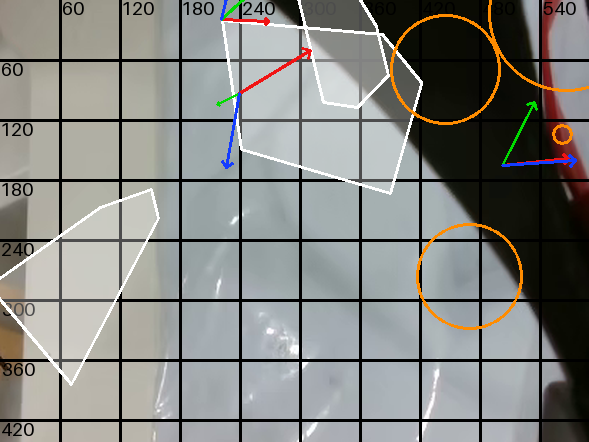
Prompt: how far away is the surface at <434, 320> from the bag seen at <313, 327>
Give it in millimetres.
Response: 41 millimeters.

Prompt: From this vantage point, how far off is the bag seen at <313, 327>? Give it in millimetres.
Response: 272 millimeters.

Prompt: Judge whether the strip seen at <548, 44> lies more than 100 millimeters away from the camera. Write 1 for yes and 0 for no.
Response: 1

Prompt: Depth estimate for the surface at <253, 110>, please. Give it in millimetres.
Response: 320 millimeters.

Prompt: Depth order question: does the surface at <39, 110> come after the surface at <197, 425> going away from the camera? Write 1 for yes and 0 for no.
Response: 1

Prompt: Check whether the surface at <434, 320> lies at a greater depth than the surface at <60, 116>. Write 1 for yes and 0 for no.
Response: 0

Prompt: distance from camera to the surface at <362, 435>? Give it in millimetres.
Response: 250 millimeters.

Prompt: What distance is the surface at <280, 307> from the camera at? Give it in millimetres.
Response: 282 millimeters.

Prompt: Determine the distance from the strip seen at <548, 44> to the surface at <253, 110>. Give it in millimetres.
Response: 109 millimeters.

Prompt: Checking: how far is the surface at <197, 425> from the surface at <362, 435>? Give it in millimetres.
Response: 61 millimeters.

